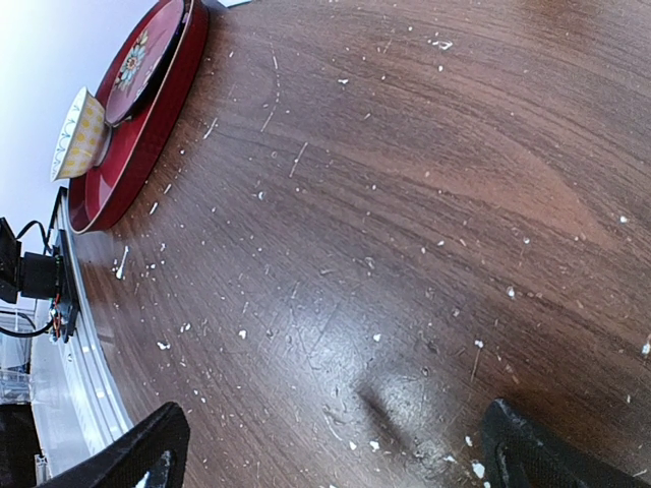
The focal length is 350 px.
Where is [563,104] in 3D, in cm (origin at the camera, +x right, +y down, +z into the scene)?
(8.1, -4.8, 9.5)

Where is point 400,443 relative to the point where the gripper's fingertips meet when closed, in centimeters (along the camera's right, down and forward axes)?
(2.4, 1.7, 1.6)

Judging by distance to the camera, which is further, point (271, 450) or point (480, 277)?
point (271, 450)

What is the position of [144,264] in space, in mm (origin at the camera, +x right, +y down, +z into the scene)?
(-140, 17, 236)

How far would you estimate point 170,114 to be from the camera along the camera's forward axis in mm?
242

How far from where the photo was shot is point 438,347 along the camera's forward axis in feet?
0.355

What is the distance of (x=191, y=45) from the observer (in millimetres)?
238

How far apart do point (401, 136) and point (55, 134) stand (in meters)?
0.610

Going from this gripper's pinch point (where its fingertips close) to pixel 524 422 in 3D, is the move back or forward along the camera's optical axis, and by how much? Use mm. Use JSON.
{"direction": "back", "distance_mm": 20}

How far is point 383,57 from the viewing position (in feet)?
0.468

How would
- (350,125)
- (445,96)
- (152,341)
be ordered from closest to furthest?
(445,96) → (350,125) → (152,341)

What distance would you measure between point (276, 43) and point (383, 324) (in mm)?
180

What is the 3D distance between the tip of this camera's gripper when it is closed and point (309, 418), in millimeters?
44

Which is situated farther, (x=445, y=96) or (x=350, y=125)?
(x=350, y=125)

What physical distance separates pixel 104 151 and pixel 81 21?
25.8 cm

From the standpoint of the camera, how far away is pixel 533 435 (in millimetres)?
66

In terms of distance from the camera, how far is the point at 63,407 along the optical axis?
1.176ft

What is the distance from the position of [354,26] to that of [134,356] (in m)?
0.269

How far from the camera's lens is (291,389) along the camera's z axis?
139 millimetres

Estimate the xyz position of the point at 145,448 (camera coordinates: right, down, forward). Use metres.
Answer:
(-0.046, 0.052, 0.068)

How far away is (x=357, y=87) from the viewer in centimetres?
14.8

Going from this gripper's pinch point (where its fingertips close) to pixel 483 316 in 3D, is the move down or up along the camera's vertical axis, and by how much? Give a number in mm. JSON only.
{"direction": "up", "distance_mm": 31}

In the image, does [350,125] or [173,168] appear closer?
[350,125]

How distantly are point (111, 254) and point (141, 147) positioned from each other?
0.118 metres

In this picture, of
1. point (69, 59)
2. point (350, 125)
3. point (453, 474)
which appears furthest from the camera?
point (69, 59)

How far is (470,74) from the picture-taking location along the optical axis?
0.117m

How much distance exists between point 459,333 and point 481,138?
0.068 metres
